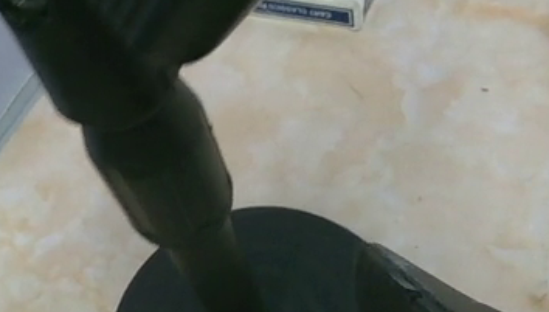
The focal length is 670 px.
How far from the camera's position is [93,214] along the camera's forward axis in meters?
0.284

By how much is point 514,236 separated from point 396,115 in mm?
68

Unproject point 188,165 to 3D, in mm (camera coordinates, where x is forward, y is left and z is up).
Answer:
(128, 17, -2)

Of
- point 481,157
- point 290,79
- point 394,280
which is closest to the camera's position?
point 394,280

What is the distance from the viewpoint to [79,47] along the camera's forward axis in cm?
9.5

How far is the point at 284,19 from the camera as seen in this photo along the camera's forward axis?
12.99 inches

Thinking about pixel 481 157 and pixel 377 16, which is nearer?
pixel 481 157

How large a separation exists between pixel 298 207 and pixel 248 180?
0.025 metres

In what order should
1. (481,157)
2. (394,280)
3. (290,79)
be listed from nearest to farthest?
(394,280), (481,157), (290,79)

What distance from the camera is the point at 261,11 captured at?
1.094ft

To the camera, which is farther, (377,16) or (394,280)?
(377,16)

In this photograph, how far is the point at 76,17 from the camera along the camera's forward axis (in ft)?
0.296

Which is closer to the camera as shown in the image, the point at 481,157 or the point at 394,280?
the point at 394,280

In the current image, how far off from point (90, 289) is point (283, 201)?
0.086 meters

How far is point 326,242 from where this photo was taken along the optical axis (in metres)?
0.245

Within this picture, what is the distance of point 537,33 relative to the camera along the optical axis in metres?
0.300

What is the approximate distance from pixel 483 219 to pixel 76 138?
179mm

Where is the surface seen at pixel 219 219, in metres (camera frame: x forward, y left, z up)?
(0.146, 0.012, -0.014)

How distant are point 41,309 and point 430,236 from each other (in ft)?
0.507

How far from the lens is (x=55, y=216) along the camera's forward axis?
286 mm

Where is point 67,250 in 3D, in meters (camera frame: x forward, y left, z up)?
(0.275, 0.088, -0.040)

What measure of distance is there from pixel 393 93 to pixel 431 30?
0.038 metres

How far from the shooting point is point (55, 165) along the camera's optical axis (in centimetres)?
30.2
